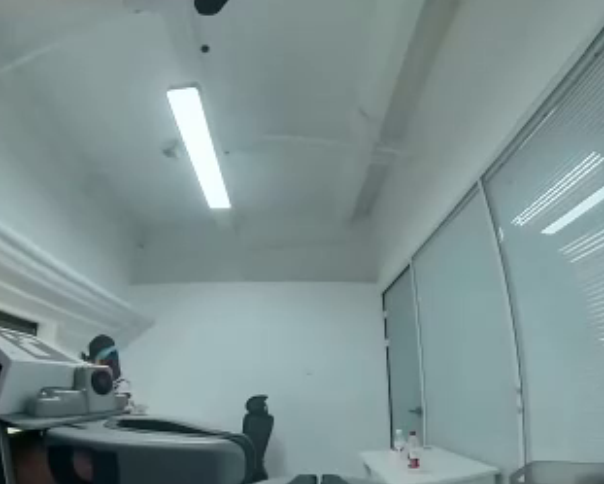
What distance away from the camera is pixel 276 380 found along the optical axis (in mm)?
2922

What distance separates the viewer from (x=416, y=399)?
2.156 m

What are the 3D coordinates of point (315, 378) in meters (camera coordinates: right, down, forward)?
(0.144, 1.460, 2.941)

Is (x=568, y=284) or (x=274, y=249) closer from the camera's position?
(x=568, y=284)

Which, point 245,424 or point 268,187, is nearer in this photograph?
point 245,424

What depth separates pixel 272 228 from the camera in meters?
3.908

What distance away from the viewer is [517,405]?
1.049 metres

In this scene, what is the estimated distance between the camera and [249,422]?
2.394 metres

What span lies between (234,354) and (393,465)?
2183mm

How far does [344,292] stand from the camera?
3.469 metres

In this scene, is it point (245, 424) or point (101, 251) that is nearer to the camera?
point (245, 424)

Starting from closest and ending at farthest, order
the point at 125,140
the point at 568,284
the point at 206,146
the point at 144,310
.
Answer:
the point at 568,284, the point at 206,146, the point at 125,140, the point at 144,310

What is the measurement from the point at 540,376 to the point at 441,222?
1315 millimetres

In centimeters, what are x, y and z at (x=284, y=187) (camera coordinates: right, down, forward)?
(-20.4, -64.0, 355.3)

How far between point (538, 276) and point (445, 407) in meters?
1.152

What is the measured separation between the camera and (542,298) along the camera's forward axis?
1.070 m

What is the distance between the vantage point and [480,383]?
1.375m

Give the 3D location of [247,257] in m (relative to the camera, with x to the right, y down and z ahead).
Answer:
(-0.676, 0.181, 3.677)

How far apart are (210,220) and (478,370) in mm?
3479

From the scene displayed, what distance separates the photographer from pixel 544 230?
1.121m

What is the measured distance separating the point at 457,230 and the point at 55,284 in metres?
3.191

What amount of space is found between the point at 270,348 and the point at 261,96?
2485 mm

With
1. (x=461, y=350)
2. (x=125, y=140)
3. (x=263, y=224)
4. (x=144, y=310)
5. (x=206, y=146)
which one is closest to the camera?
(x=461, y=350)
